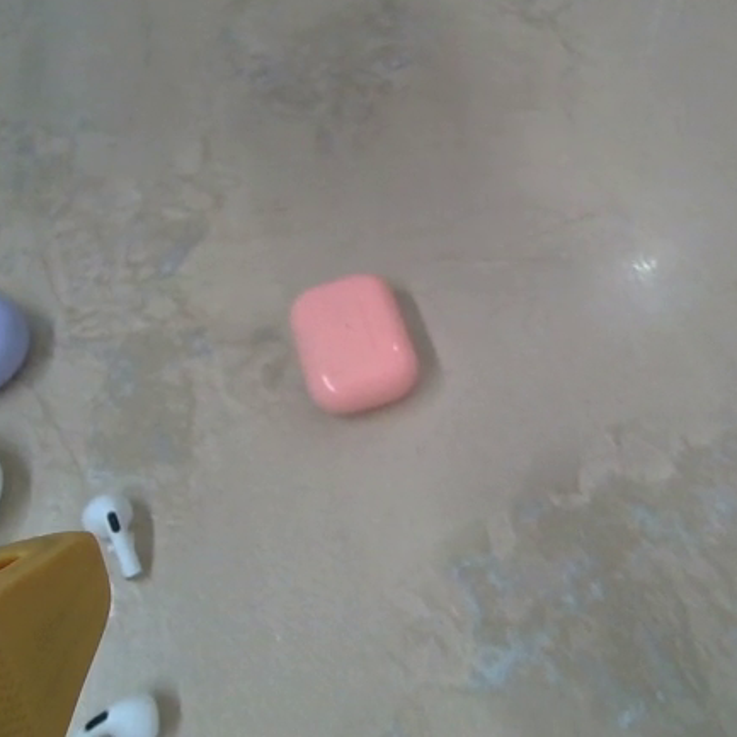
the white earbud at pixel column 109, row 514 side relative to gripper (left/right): left
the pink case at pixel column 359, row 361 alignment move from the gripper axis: left: 3 centimetres; down: 6 centimetres
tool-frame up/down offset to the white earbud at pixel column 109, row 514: down: 9 centimetres
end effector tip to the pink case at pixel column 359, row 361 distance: 17 centimetres
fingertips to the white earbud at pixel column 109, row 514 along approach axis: 11 centimetres
